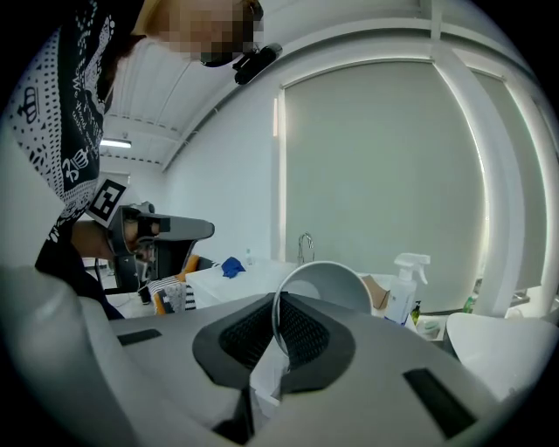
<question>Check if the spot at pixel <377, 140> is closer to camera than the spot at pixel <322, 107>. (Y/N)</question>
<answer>Y</answer>
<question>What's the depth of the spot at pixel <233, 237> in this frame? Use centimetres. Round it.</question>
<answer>121 centimeters</answer>
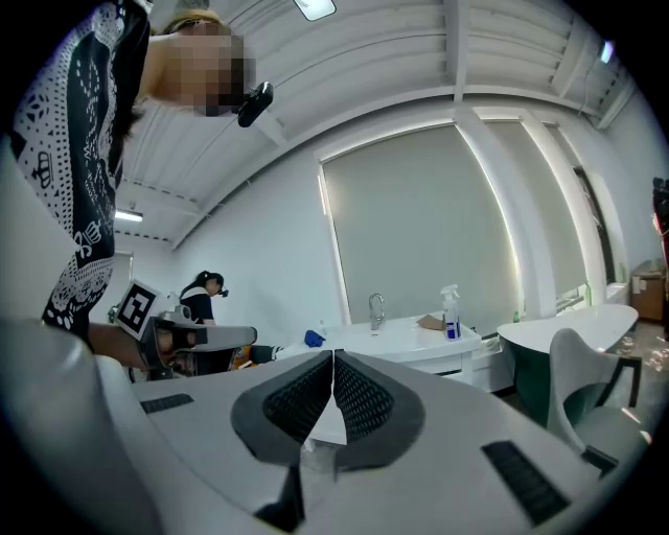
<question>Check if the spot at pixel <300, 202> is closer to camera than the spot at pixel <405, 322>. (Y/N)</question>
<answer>N</answer>
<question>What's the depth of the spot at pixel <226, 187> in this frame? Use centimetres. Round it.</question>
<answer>206 centimeters</answer>
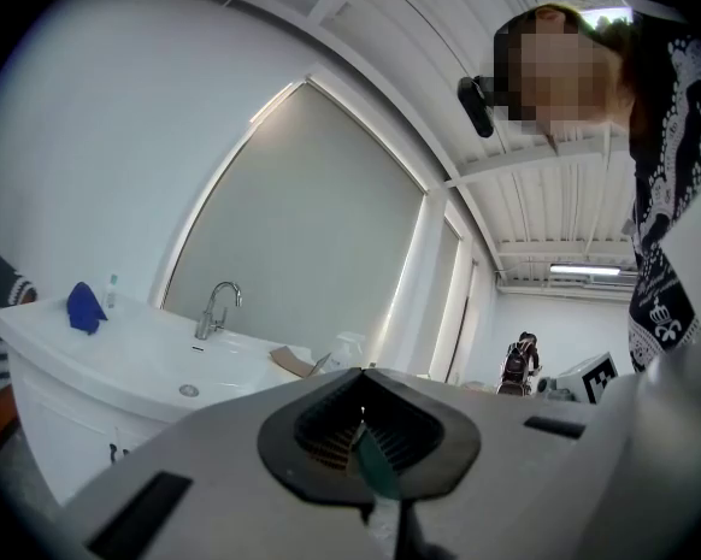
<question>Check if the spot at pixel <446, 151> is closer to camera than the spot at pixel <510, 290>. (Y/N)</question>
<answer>Y</answer>
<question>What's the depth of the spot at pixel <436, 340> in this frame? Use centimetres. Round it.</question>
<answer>242 centimeters</answer>
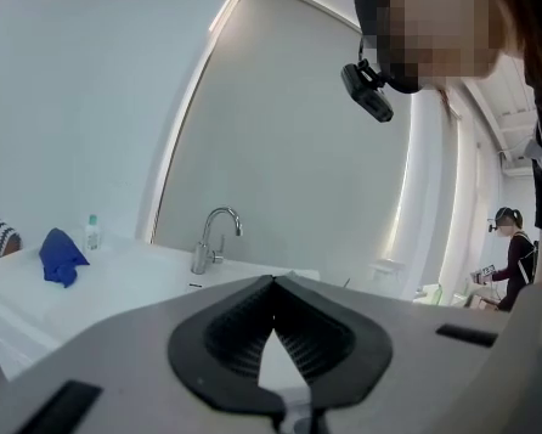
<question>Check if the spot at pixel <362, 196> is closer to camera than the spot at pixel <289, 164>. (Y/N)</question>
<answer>N</answer>
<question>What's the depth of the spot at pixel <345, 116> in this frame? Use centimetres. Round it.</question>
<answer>108 centimeters</answer>
